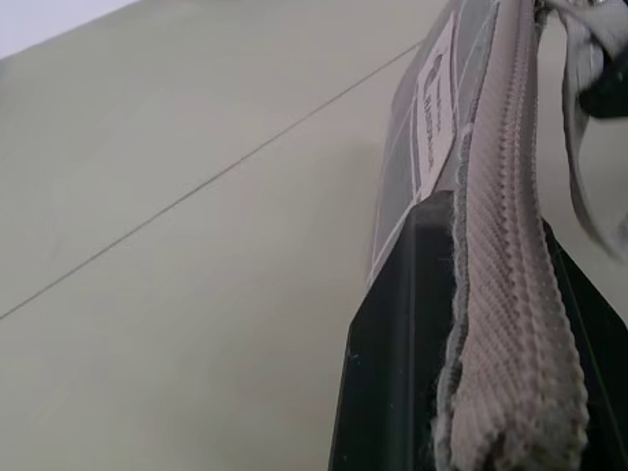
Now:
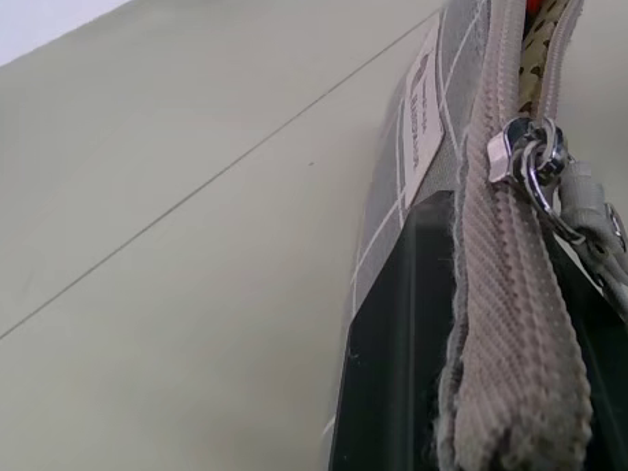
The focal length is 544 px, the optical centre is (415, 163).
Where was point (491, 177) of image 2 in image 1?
moved
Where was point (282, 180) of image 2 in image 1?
[296, 166]
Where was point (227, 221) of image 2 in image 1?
[243, 200]
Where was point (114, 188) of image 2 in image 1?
[136, 165]
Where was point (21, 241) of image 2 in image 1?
[47, 209]
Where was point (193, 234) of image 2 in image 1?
[210, 211]
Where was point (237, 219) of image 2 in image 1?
[252, 200]
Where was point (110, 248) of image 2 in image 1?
[131, 219]
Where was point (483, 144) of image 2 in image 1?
moved
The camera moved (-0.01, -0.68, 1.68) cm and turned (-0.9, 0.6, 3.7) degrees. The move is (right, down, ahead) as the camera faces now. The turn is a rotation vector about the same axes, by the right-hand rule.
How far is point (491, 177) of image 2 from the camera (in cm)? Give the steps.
Match in image 1: it moved, so can't triangulate
Depth by eye ≈ 7.3 cm
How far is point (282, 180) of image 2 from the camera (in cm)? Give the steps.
Match in image 1: (296, 166)
Lens distortion: small
Corrected for the turn = (296, 166) rotated by (0.9, -0.6, -3.7) degrees = (290, 165)
Shift in y = 165 - 180 = -15 px
Pixels from centre = 165 - 163 = 2 px
Depth = (focal length × move down - pixels from centre × move ahead) / shift = (544 × (-0.68) - 2 × 1.68) / (-15) = (-369.92 - 3.36) / (-15) = -373.28 / (-15) = 24.9 cm
